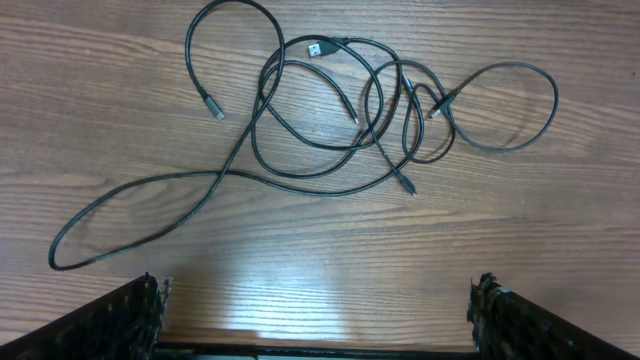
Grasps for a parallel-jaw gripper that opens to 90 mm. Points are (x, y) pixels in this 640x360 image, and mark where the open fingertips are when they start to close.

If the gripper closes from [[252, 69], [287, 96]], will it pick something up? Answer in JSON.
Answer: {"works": true}

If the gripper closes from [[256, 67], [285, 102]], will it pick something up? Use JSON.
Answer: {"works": true}

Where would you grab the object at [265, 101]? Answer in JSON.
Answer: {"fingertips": [[259, 51], [304, 51]]}

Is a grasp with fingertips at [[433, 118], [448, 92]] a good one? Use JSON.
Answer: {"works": false, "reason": "too_narrow"}

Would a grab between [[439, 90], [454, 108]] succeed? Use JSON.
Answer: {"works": true}

